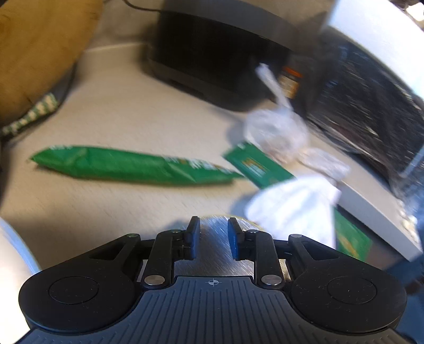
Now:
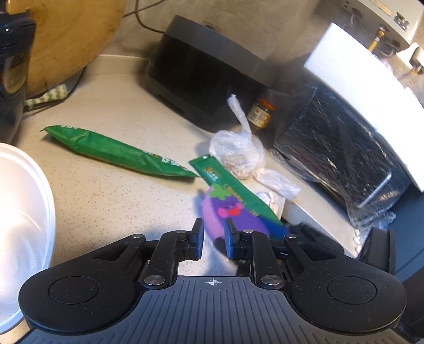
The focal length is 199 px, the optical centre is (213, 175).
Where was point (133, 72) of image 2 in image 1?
[134, 60]
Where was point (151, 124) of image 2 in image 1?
[167, 116]
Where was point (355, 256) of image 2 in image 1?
[403, 232]
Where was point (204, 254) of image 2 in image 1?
hidden
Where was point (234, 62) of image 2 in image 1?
[252, 27]
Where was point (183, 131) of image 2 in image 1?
[207, 117]
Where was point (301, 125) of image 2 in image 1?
[336, 91]
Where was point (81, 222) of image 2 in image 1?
hidden
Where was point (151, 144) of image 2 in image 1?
[172, 142]
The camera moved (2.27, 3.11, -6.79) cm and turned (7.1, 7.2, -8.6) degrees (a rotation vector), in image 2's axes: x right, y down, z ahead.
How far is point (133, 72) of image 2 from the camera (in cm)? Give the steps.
Match in image 1: (134, 60)
Lens distortion: too large to triangulate
Depth by eye ≈ 54.2 cm
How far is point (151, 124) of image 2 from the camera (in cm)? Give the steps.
Match in image 1: (167, 116)
Lens distortion: small
Without the rotation = (167, 116) rotated by (-7.1, -7.2, 8.6) degrees = (149, 132)
Shift in y = 132 - 124 = 8 px, too small to triangulate
Depth by eye ≈ 38.0 cm
